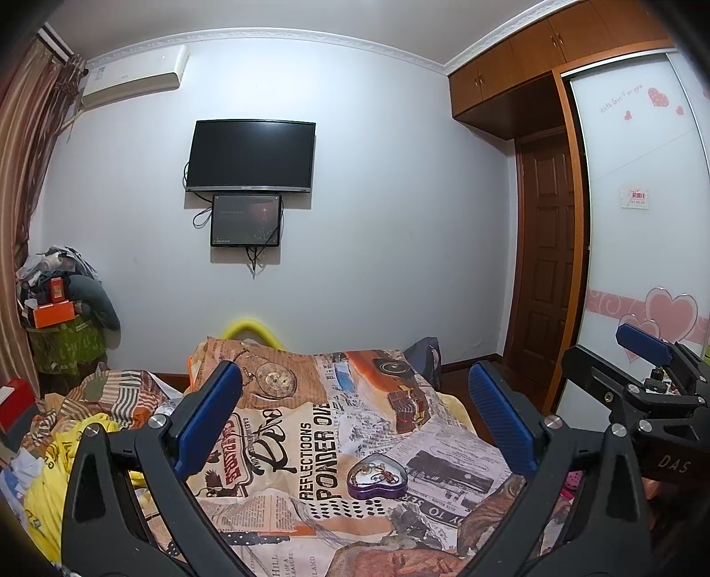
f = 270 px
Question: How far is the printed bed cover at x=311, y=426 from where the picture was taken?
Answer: 0.525 metres

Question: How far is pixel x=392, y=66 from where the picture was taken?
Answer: 1.544 metres

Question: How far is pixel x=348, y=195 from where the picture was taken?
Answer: 1.596 metres

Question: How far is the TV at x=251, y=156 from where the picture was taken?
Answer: 1.313 metres

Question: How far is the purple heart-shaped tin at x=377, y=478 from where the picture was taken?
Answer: 0.376 metres

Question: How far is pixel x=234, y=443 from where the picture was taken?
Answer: 0.458 metres

